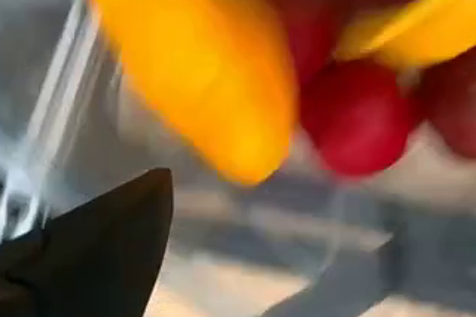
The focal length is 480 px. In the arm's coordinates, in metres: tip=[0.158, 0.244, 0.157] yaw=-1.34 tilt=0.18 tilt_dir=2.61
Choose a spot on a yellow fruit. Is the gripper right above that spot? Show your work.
Yellow fruit: at (415, 36)
Where the gripper would land: (347, 29)
Error right in the picture ≈ 0.027 m
Error up in the picture ≈ 0.001 m
Picture right, in the arm's axes = (cos(yaw), sin(yaw)) = (cos(-1.34), sin(-1.34)) = (0.229, -0.973)
Picture up, in the arm's axes = (-sin(yaw), cos(yaw)) = (0.973, 0.229)
Move = error right · picture right + error up · picture up = 0.027 · (0.229, -0.973) + 0.001 · (0.973, 0.229) = (0.007, -0.026) m
Target = tip + move = (0.158, 0.244) + (0.007, -0.026) = (0.165, 0.218) m
Length of the move = √(0.007² + (-0.026)²) = 0.027 m
Lined up (within 0.02 m)? 0.027 ≥ 0.02, so no
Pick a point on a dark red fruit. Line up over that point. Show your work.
Dark red fruit: at (359, 113)
Where the gripper would land: (347, 29)
Error right in the picture ≈ 0.007 m
Error up in the picture ≈ -0.040 m
Picture right, in the arm's axes = (cos(yaw), sin(yaw)) = (cos(-1.34), sin(-1.34)) = (0.229, -0.973)
Picture up, in the arm's axes = (-sin(yaw), cos(yaw)) = (0.973, 0.229)
Move = error right · picture right + error up · picture up = 0.007 · (0.229, -0.973) + (-0.040) · (0.973, 0.229) = (-0.037, -0.016) m
Target = tip + move = (0.158, 0.244) + (-0.037, -0.016) = (0.121, 0.228) m
Length of the move = √((-0.037)² + (-0.016)²) = 0.040 m
Lined up already (within 0.02 m)? 0.040 ≥ 0.02, so no
